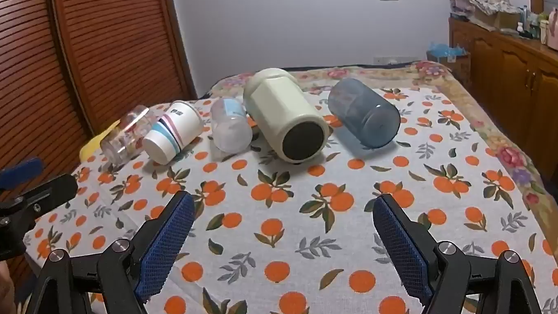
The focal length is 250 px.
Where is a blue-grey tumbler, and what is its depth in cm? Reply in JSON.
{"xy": [364, 112], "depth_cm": 29.5}
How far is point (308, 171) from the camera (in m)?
0.293
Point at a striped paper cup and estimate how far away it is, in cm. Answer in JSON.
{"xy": [173, 130], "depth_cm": 33.6}
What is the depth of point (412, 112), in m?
0.378
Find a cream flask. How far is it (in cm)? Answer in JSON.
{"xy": [286, 116], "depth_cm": 28.0}
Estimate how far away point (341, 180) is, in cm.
27.0
